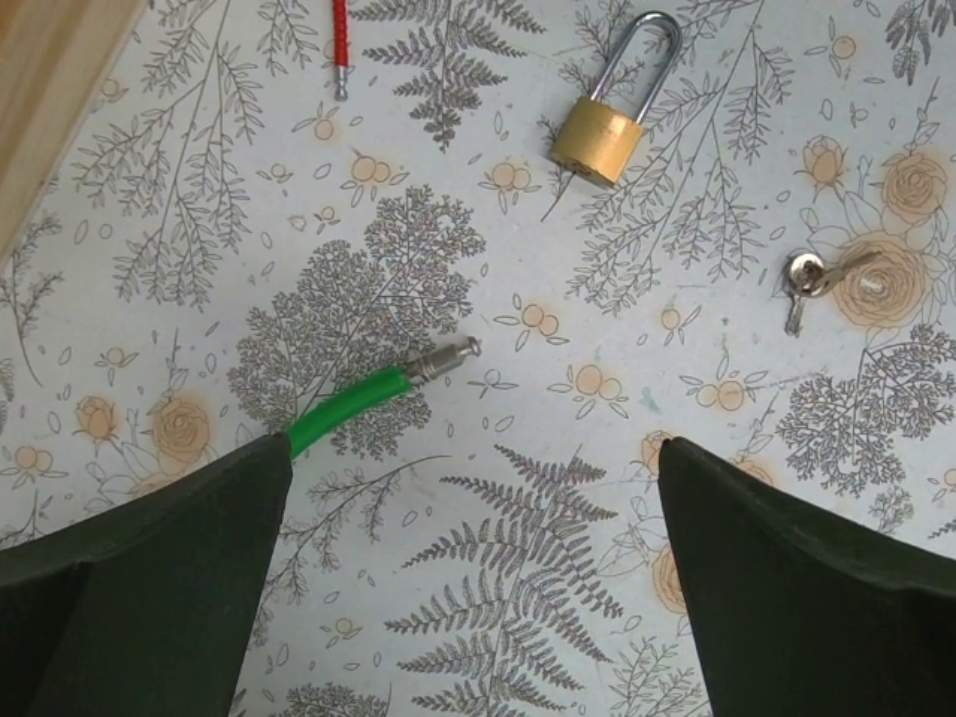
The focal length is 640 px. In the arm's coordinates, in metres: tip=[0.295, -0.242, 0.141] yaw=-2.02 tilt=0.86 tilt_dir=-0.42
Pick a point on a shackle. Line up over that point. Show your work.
Shackle: pixel (677, 45)
Going straight down, the gripper lands at: (490, 404)
Offset right in the image ≈ 0.079 m
Offset up in the image ≈ 0.150 m
Image right, in the arm's axes = (cos(yaw), sin(yaw)) = (cos(-2.02), sin(-2.02)) = (-0.434, -0.901)
Image up, in the arm's axes = (-sin(yaw), cos(yaw)) = (0.901, -0.434)
Move = offset right × image right + offset up × image up = 0.079 × (-0.434, -0.901) + 0.150 × (0.901, -0.434) = (0.101, -0.136) m
New position = tip + move = (0.295, -0.242) + (0.101, -0.136) = (0.396, -0.378) m
Distance to move = √(0.101² + (-0.136)²) = 0.169 m
Lined up before the move (within 0.02 m)? 0.169 ≥ 0.02, so no
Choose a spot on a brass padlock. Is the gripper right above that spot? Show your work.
Brass padlock: pixel (598, 138)
Going straight down, the gripper lands at: (490, 404)
Offset right in the image ≈ 0.044 m
Offset up in the image ≈ 0.108 m
Image right, in the arm's axes = (cos(yaw), sin(yaw)) = (cos(-2.02), sin(-2.02)) = (-0.434, -0.901)
Image up, in the arm's axes = (-sin(yaw), cos(yaw)) = (0.901, -0.434)
Move = offset right × image right + offset up × image up = 0.044 × (-0.434, -0.901) + 0.108 × (0.901, -0.434) = (0.078, -0.087) m
New position = tip + move = (0.295, -0.242) + (0.078, -0.087) = (0.373, -0.329) m
Distance to move = √(0.078² + (-0.087)²) = 0.117 m
Lined up (within 0.02 m)? 0.117 ≥ 0.02, so no
